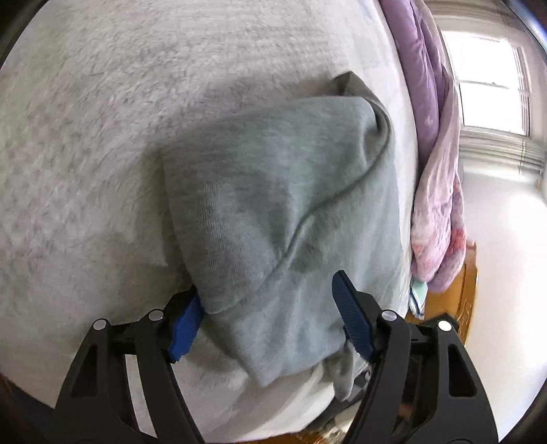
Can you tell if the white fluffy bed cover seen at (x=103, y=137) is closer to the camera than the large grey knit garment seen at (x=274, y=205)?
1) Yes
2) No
1
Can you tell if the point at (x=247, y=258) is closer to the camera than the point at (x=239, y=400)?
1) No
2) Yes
2
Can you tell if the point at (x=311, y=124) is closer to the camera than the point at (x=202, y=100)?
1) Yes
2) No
2
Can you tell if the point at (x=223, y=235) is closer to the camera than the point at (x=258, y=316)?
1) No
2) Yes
2
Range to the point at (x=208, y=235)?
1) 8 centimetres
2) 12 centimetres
1
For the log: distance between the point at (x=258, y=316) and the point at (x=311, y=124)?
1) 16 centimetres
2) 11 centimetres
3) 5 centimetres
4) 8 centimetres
2
